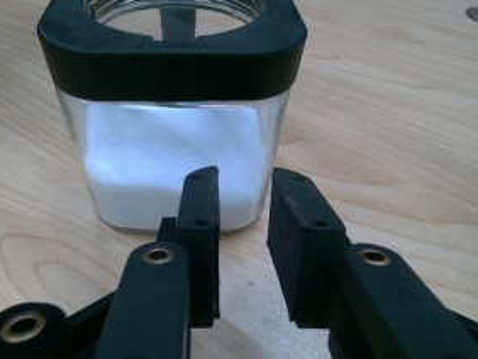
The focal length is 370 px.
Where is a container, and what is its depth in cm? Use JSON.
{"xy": [173, 55], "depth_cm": 9.0}
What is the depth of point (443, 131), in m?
0.20
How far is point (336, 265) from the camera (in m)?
0.07
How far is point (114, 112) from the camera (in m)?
0.10
